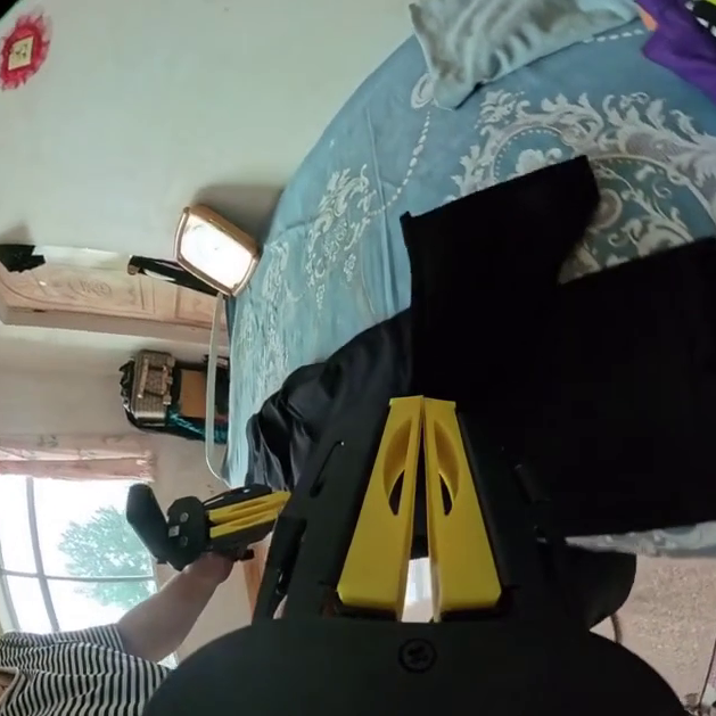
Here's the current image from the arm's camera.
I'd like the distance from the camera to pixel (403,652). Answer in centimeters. about 3.8 cm
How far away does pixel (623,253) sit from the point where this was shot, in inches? about 7.8 in
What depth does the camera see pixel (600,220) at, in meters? about 0.220 m
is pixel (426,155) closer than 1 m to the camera yes
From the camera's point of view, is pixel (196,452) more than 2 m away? yes
